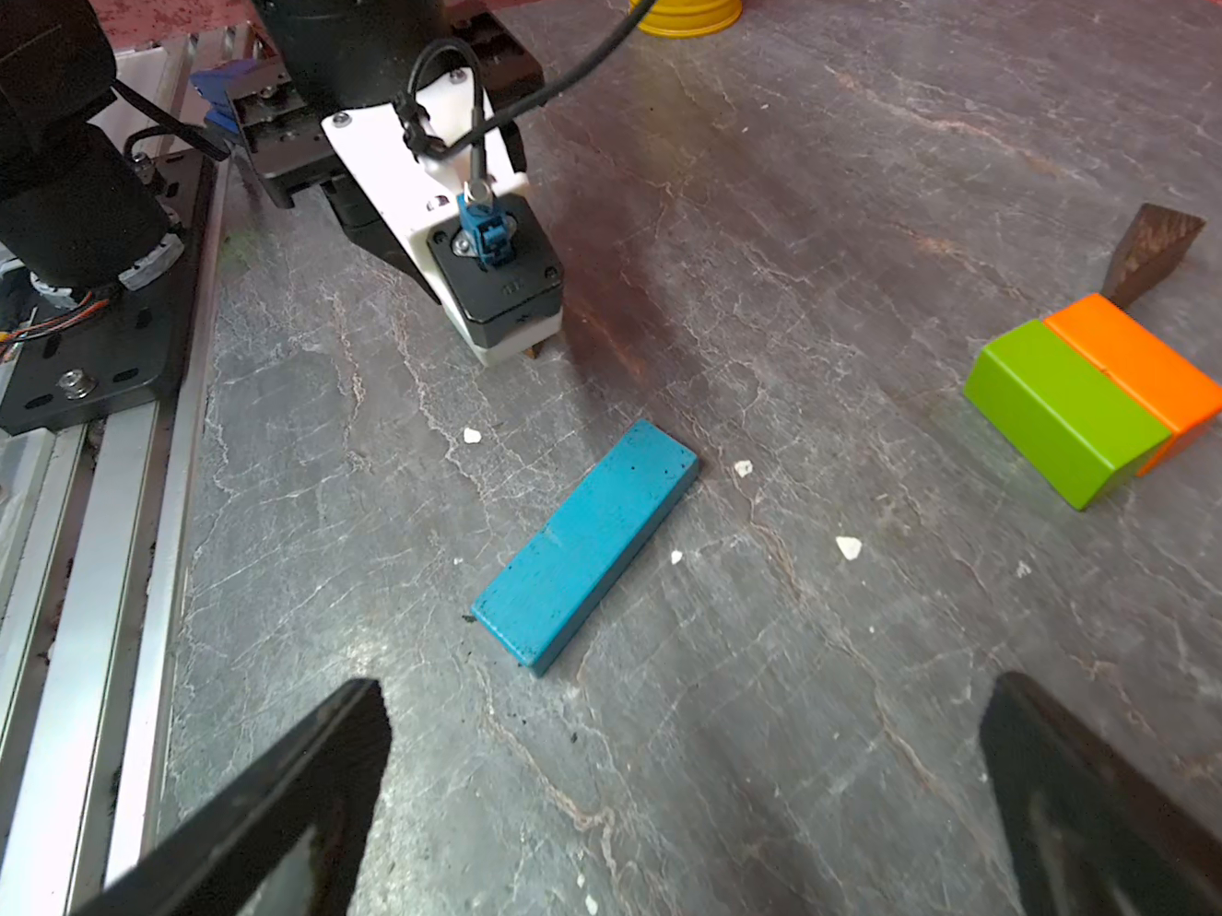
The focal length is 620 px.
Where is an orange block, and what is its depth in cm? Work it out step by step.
Pixel: (1161, 381)
Endpoints: (1097, 294), (1190, 442)
Apparent span = √((1190 - 1097)² + (442 - 294)²) = 175 px
Real span ≈ 6.3 cm
Depth = focal length × real span / apparent span = 620 × 6.3 / 175 = 22.3 cm
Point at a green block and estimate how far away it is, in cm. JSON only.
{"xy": [1069, 418], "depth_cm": 22.1}
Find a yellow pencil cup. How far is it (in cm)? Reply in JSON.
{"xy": [700, 0], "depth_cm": 46.4}
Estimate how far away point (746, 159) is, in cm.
37.8
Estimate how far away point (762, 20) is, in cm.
49.4
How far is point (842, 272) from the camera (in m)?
0.315
